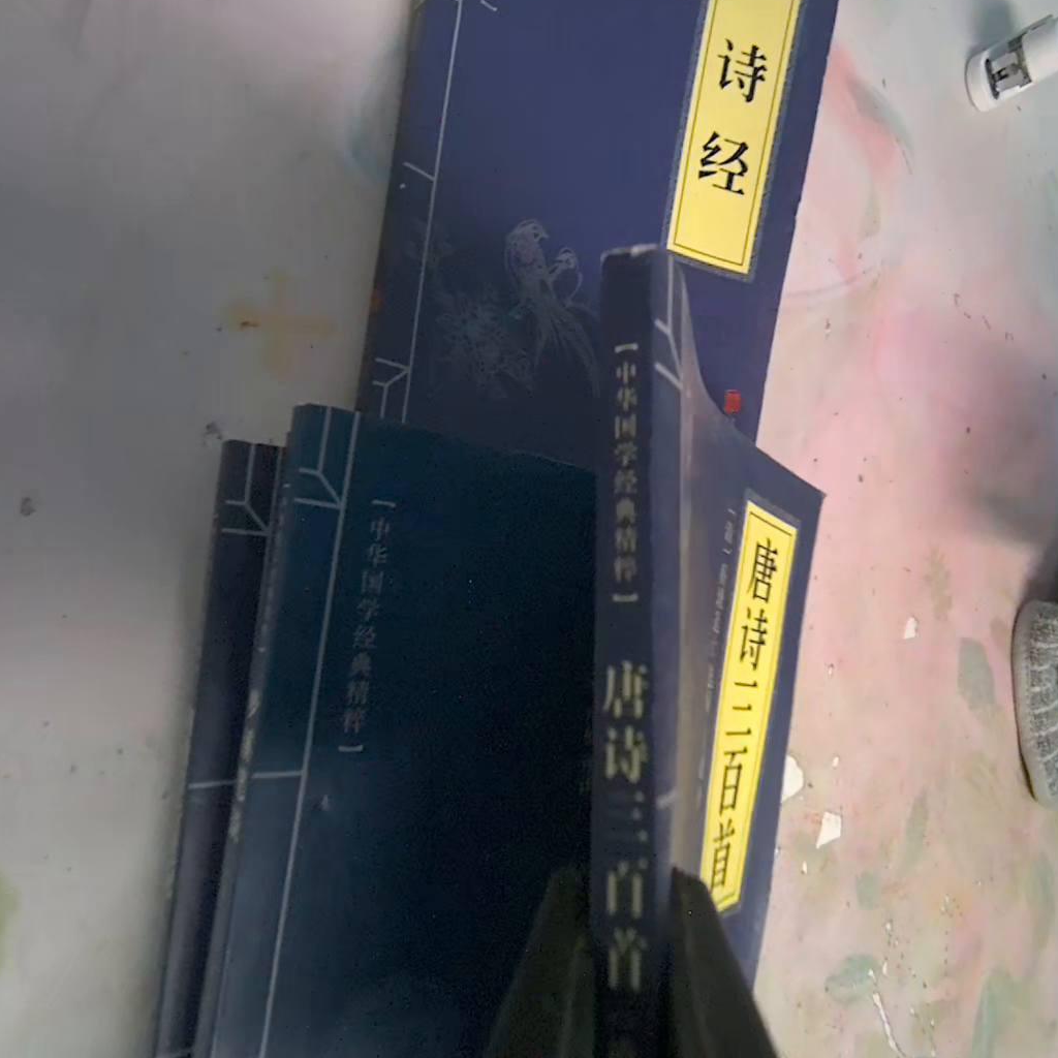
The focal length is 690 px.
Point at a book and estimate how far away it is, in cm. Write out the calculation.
Pixel: (624, 10)
Endpoints: (400, 113), (802, 180)
Size in the image = √((802 - 400)² + (180 - 113)²) = 408 px
Actual size ≈ 12.8 cm
Distance from the camera = focal length · actual size / size in the image = 690 · 12.8 / 408 = 21.6 cm
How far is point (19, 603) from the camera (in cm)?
14.1
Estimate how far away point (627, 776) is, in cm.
7.7
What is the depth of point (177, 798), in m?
0.156
